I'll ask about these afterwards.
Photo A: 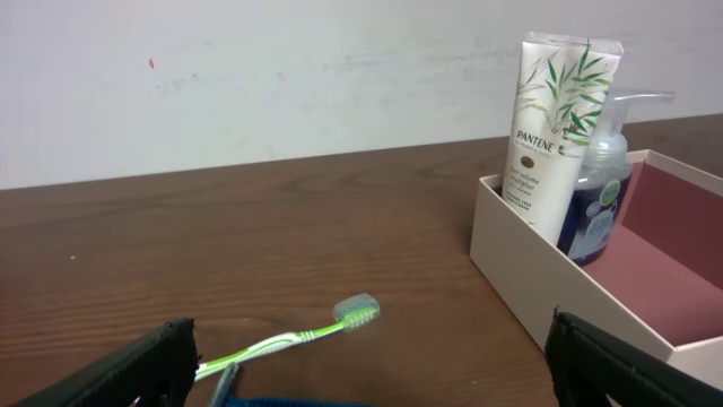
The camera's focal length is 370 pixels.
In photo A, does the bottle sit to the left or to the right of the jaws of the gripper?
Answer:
Right.
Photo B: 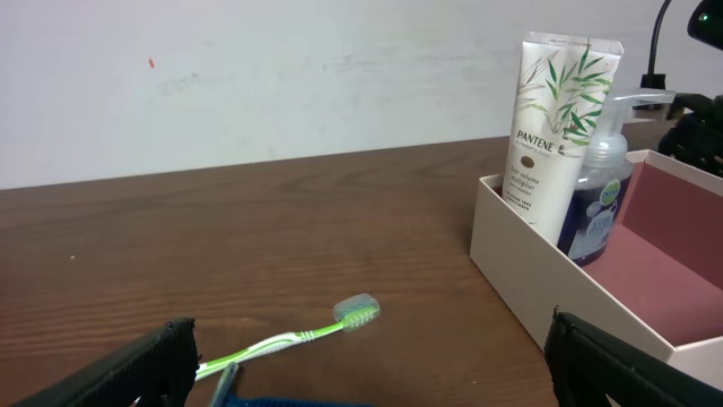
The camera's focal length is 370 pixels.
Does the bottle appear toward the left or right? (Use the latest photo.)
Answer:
Right.
